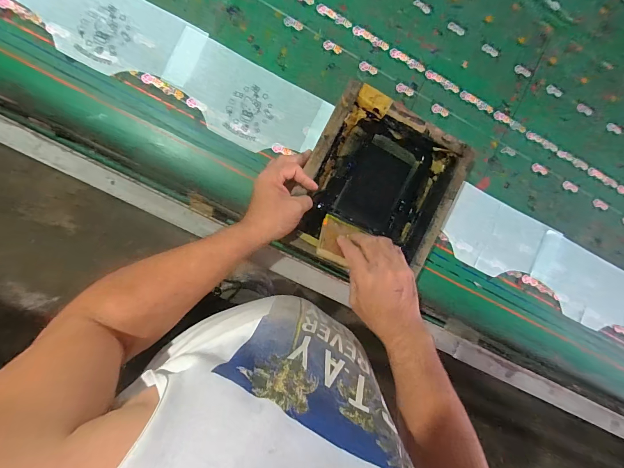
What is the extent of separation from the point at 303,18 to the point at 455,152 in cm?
35.2

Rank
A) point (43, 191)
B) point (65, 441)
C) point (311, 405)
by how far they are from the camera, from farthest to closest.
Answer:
point (43, 191) > point (311, 405) > point (65, 441)

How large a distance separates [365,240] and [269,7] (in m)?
0.437

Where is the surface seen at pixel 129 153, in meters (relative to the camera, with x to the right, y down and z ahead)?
(-0.314, -0.138, 0.554)

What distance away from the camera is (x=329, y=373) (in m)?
0.348

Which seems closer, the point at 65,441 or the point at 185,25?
the point at 65,441

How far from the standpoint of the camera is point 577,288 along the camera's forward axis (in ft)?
2.107

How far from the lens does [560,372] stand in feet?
2.208

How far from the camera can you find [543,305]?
62.9cm

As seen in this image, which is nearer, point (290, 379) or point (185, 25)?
point (290, 379)

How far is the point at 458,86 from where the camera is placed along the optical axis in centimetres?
60.5

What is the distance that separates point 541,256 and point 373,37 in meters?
0.521

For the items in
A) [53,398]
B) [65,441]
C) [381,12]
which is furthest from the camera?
[381,12]

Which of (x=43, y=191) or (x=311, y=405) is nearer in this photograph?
(x=311, y=405)

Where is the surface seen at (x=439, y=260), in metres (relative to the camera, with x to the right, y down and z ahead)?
(0.236, 0.048, 0.594)

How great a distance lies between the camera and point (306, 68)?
1.852ft

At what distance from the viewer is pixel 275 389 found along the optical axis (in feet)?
0.928

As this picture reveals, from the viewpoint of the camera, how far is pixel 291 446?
24.5 centimetres

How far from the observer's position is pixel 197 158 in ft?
1.746

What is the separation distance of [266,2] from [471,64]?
39.1cm

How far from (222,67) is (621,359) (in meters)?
0.955

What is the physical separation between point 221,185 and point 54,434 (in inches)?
15.56

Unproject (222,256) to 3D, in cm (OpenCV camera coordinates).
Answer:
(-11.9, 3.0, 42.6)
